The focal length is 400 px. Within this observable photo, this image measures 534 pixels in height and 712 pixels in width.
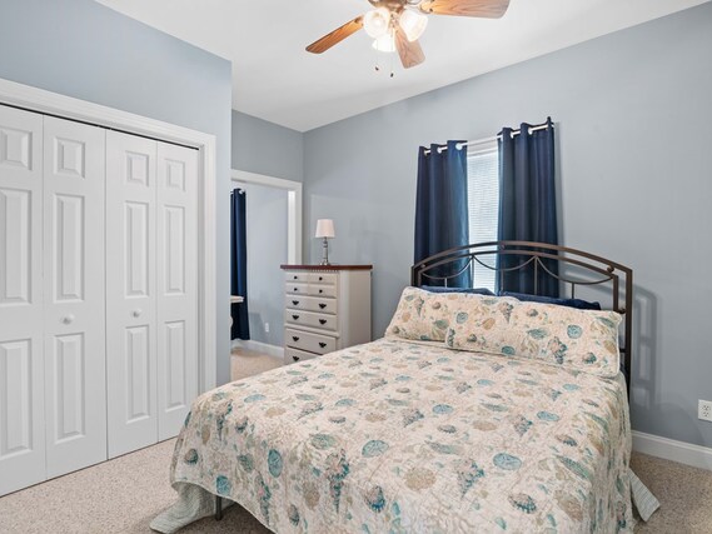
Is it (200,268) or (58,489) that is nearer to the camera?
(58,489)

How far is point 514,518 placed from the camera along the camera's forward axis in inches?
37.5

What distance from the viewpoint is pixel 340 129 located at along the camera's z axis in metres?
4.18

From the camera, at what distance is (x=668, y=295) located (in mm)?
2459

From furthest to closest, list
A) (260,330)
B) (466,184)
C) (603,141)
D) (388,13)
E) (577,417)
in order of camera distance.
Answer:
(260,330) > (466,184) > (603,141) > (388,13) > (577,417)

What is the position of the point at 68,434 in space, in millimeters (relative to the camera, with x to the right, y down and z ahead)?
(-1623, 945, 2248)

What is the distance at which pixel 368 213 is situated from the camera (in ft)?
13.0

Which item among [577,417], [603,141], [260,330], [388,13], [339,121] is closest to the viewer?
[577,417]

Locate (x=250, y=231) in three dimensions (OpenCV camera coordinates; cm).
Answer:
(-138, -46, 528)

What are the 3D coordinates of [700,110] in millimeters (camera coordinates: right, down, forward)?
(1962, -892, 2352)

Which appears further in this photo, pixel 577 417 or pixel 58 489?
pixel 58 489

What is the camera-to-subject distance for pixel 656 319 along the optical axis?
2.50m

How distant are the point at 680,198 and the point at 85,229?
11.3ft

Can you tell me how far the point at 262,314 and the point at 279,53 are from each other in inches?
125

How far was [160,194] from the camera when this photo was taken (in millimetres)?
2636

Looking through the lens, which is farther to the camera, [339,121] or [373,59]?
[339,121]

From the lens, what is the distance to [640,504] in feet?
6.26

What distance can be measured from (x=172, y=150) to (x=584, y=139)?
276 centimetres

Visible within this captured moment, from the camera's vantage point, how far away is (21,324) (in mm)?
2075

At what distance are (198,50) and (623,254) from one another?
3.14 m

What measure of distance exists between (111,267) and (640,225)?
3.24 m

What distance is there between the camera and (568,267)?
2.78m

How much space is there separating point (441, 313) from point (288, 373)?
45.0 inches
